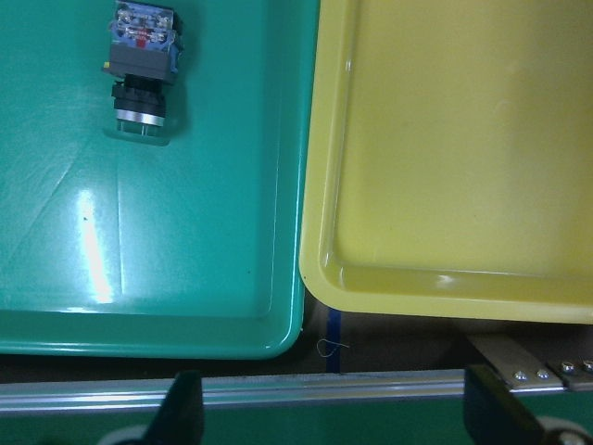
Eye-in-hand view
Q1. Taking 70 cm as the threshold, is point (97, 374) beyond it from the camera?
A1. No

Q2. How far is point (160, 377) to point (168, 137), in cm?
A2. About 16.9 cm

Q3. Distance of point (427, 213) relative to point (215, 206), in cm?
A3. About 14.8 cm

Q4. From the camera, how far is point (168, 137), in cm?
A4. About 28.0 cm

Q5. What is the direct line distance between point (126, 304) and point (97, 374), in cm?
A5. About 5.6 cm

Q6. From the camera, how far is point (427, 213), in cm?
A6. About 30.3 cm

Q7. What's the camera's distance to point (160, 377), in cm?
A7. About 30.7 cm

